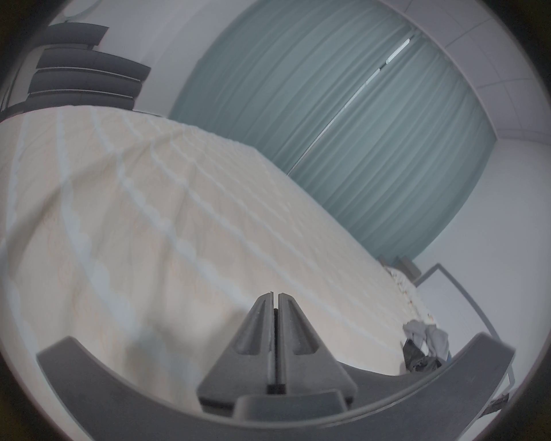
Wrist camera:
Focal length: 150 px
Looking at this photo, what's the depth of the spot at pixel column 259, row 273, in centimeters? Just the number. 18
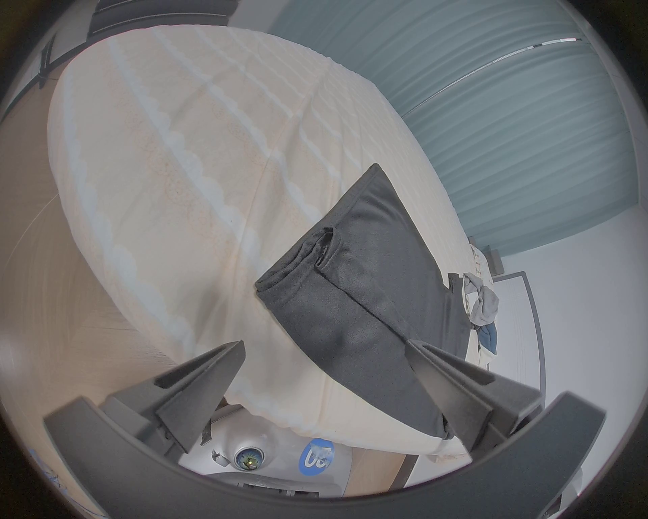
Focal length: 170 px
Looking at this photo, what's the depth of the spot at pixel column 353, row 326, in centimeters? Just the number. 16
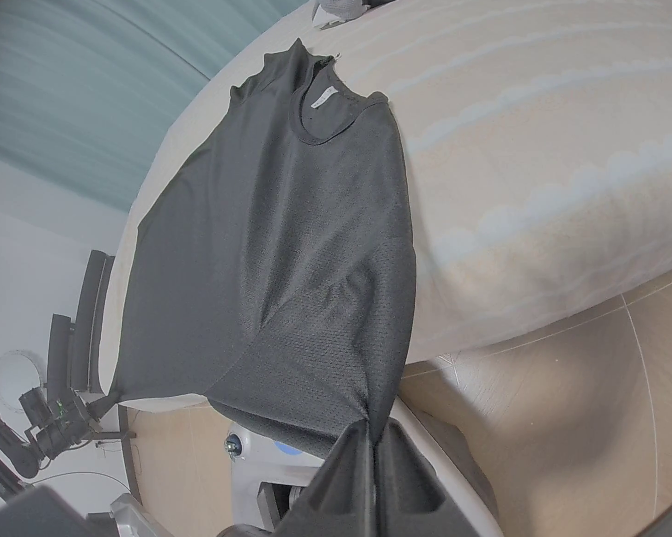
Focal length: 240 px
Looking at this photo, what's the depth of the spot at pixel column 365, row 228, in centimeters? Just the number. 15
